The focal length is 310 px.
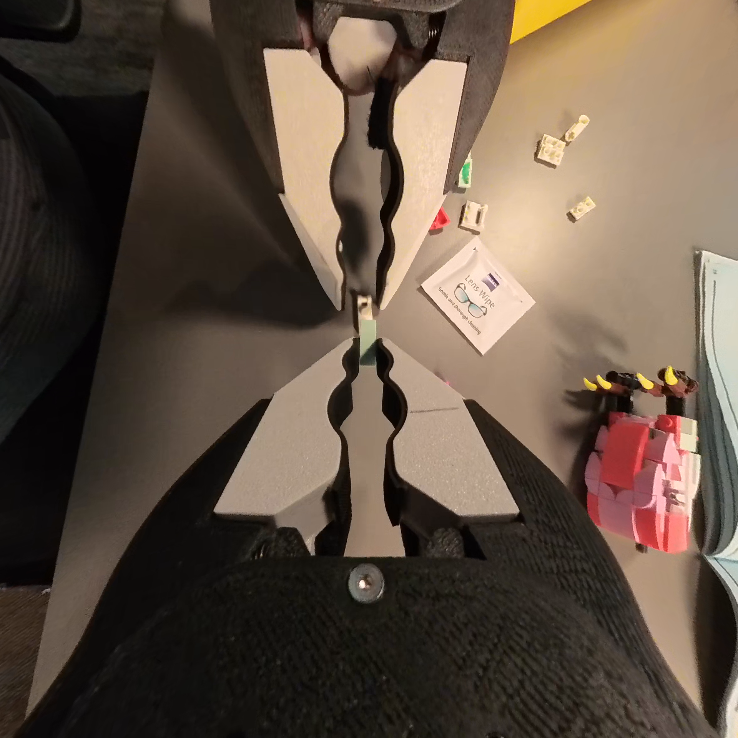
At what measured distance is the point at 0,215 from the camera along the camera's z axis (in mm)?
172

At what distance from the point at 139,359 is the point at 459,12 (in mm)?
190

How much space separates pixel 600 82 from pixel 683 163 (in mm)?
84

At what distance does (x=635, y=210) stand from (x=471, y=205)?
4.84 inches

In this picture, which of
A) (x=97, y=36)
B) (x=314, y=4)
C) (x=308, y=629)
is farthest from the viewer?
(x=97, y=36)

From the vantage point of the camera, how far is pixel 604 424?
187 mm

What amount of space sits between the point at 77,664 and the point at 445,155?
0.543 feet

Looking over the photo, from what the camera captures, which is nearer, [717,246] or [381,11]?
[381,11]

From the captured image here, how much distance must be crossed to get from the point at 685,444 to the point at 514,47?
0.915ft

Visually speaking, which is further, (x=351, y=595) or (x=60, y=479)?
(x=60, y=479)

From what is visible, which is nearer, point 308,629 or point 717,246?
point 308,629

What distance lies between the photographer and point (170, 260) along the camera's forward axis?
166 millimetres

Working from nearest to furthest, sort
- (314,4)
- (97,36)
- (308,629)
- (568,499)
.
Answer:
1. (308,629)
2. (568,499)
3. (314,4)
4. (97,36)

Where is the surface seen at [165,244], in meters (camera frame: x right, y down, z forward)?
(-0.110, -0.067, 0.167)

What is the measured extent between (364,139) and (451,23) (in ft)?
0.34

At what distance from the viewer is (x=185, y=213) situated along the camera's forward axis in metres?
0.17

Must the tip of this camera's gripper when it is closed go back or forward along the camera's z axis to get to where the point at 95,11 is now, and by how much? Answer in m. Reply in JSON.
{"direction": "forward", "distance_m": 0.754}

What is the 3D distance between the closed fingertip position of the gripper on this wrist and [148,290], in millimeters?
119

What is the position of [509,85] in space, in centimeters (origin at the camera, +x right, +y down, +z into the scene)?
(9.7, -19.6, 21.4)

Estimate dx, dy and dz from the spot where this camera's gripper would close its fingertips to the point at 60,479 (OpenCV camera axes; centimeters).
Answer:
(-21.9, 9.2, 6.6)

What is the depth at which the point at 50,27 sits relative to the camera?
25.8 centimetres

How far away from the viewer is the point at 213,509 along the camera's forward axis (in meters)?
0.07

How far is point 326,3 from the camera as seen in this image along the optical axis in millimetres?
91

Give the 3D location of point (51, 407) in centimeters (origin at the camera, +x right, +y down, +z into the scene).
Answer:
(-22.4, 2.7, 21.9)

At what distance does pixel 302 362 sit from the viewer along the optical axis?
0.17m

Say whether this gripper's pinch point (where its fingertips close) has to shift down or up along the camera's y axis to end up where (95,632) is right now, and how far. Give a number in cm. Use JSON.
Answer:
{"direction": "down", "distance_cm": 5.4}

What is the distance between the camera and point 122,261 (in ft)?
0.53
